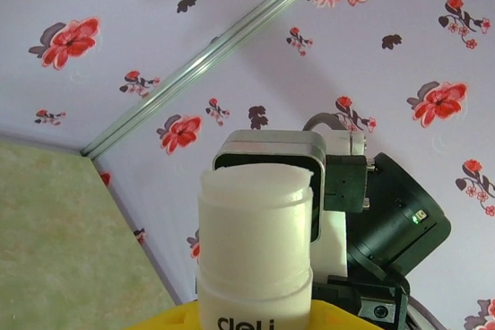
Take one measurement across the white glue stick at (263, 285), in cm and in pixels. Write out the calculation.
Physical size ≈ 2.3 cm
Opposite edges: (197, 285), (311, 285)
Size in the image = 311 - 197 = 114 px
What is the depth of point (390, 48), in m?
0.758
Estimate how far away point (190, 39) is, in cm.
75.8
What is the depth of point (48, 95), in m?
0.657
